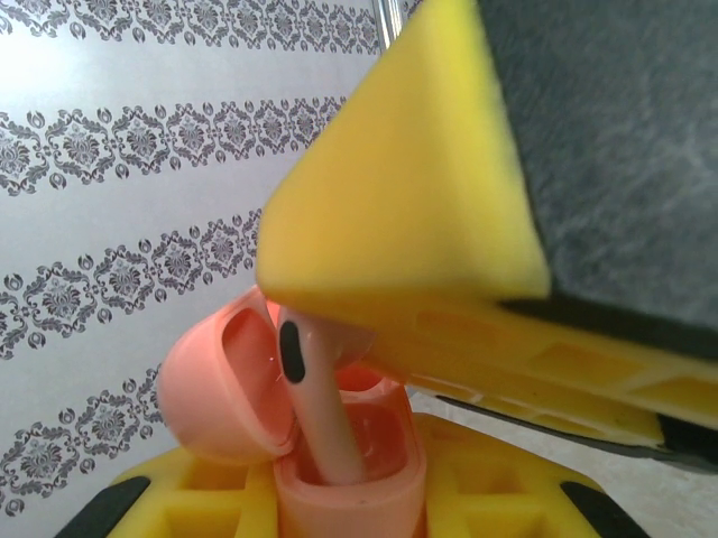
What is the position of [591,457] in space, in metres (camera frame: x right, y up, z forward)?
(0.297, -0.229, 0.540)

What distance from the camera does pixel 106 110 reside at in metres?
0.437

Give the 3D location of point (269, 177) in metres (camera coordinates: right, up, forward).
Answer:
(-0.108, 0.126, 0.585)

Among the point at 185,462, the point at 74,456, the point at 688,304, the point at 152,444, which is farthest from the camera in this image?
the point at 152,444

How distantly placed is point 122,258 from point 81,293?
0.052 meters

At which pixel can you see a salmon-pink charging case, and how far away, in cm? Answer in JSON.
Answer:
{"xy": [359, 476], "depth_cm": 6.1}

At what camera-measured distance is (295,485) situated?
0.056 m

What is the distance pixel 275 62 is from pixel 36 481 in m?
0.542

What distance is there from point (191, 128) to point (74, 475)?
0.380 meters

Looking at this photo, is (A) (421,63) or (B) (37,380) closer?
(A) (421,63)

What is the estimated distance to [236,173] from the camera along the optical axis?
547 mm

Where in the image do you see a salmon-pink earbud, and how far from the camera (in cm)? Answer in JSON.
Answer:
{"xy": [318, 404], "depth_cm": 5.9}

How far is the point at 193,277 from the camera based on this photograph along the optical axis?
50.8cm

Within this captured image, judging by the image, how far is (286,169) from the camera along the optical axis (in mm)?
603

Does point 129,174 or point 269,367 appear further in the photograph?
point 129,174

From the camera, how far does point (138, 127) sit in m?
0.460

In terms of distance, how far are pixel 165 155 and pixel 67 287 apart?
0.560 feet

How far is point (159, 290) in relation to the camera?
18.86 inches

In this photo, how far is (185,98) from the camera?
0.497 metres
